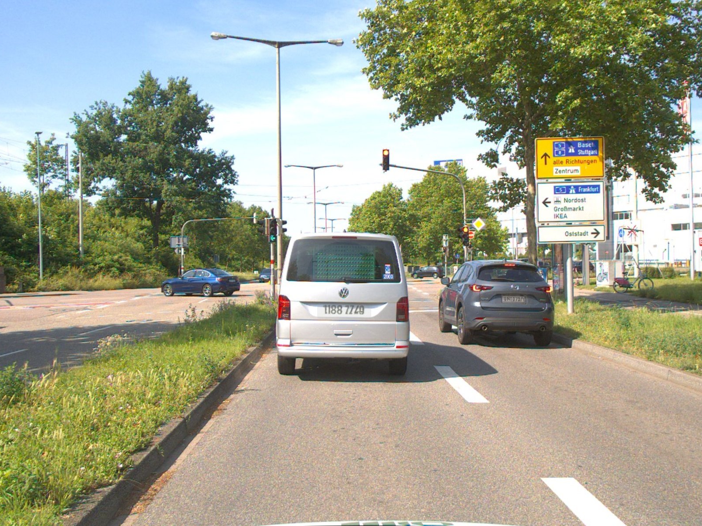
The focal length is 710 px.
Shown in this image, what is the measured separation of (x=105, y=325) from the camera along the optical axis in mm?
20434

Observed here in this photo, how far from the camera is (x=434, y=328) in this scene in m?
18.0

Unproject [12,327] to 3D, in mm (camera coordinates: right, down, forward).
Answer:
(-10209, 1854, 21536)

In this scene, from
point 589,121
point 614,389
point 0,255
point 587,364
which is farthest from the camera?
point 0,255

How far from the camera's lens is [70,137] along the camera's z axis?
73473 millimetres

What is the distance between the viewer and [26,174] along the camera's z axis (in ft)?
195

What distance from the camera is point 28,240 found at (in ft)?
165

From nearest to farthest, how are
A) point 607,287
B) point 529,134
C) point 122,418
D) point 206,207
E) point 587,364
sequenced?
point 122,418
point 587,364
point 529,134
point 607,287
point 206,207

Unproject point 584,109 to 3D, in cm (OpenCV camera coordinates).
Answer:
(740, -463, 2232)

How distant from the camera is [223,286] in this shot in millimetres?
36904

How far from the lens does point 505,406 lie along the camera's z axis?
7813mm

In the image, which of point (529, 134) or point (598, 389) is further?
point (529, 134)

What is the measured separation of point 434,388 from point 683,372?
3.58 meters

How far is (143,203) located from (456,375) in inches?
2746

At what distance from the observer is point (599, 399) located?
8277 mm

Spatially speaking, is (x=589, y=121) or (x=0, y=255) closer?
(x=589, y=121)

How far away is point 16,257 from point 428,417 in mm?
48092

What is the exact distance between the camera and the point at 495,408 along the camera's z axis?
7.77 metres

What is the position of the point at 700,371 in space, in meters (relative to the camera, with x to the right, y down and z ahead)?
(4.73, 1.39, 9.53)

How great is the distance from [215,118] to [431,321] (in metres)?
63.0

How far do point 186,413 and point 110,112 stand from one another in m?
72.6

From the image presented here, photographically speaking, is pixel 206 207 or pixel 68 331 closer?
pixel 68 331

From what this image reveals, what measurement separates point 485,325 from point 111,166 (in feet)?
209
